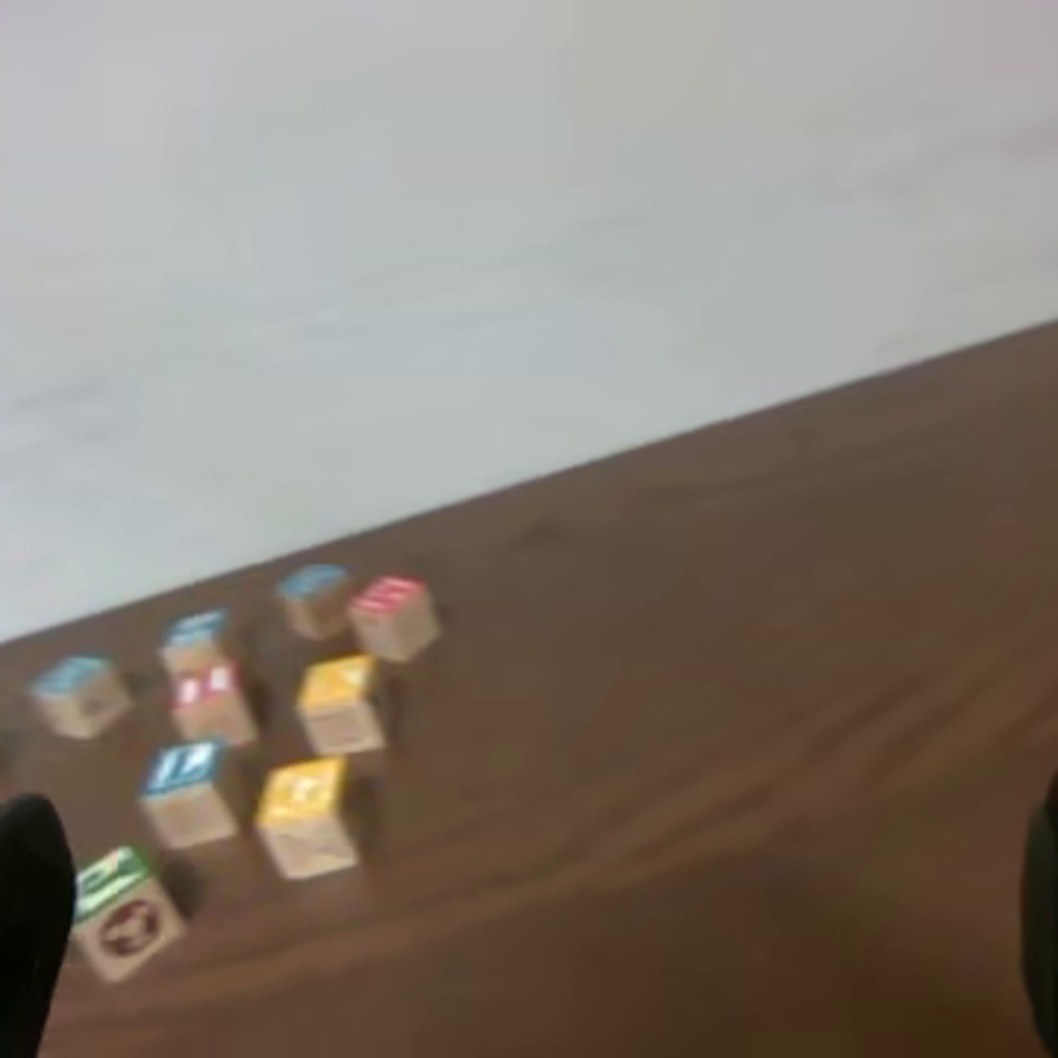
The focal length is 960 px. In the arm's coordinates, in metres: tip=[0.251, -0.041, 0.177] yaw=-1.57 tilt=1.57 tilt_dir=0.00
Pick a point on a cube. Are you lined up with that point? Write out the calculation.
Cube: pixel (124, 927)
Going straight down, the gripper lands: below the image
Offset right in the image ≈ -0.193 m
Offset up in the image ≈ 0.178 m
Image right, in the arm's axes = (cos(yaw), sin(yaw)) = (cos(-1.57), sin(-1.57)) = (0.001, -1.000)
Image up, in the arm's axes = (-sin(yaw), cos(yaw)) = (1.000, 0.001)
Move = offset right * image right + offset up * image up = -0.193 * (0.001, -1.000) + 0.178 * (1.000, 0.001) = (0.178, 0.193) m
New position = tip + move = (0.251, -0.041) + (0.178, 0.193) = (0.429, 0.152) m
Length of the move = sqrt(0.178^2 + 0.193^2) = 0.263 m
Lined up (within 0.02 m)? 0.263 >= 0.02, so no
